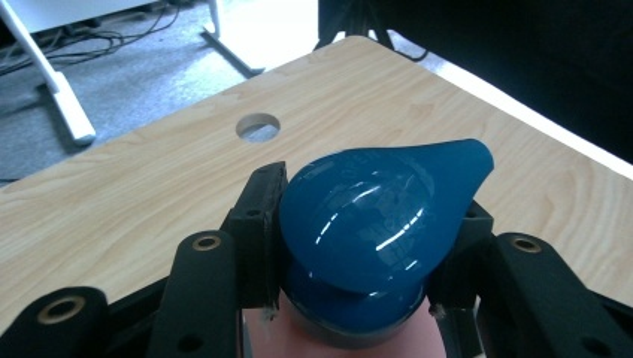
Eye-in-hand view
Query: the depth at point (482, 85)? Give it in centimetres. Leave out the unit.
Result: 129.2
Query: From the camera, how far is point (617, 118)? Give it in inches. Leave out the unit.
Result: 37.0
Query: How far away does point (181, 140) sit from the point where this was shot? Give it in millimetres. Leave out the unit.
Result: 351
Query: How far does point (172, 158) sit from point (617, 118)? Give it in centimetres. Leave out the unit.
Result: 120.9
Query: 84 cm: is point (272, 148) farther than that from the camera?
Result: no
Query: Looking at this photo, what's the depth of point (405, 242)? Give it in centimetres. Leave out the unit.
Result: 7.0
